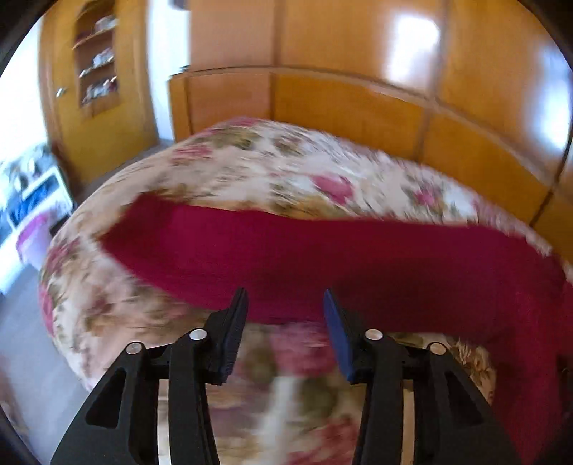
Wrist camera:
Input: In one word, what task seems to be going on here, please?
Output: Folding
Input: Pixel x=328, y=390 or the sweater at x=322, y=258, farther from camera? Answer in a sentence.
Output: From the camera's viewpoint, the farther of pixel x=328, y=390 and the sweater at x=322, y=258 is the sweater at x=322, y=258.
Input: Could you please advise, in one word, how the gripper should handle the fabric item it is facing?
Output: Gently
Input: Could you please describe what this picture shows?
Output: A dark red long-sleeved garment lies on a floral bedspread in front of a glossy wooden headboard, with two black gripper fingers in the foreground.
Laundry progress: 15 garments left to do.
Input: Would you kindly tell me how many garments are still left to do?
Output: 15 garments
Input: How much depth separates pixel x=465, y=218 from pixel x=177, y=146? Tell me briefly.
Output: Relative to pixel x=465, y=218, pixel x=177, y=146 is further back by 4.3 cm.
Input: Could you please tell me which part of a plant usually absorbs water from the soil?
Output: The roots
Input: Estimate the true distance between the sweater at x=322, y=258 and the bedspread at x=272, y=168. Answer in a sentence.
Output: The estimated distance from the bedspread at x=272, y=168 to the sweater at x=322, y=258 is 16.9 cm.
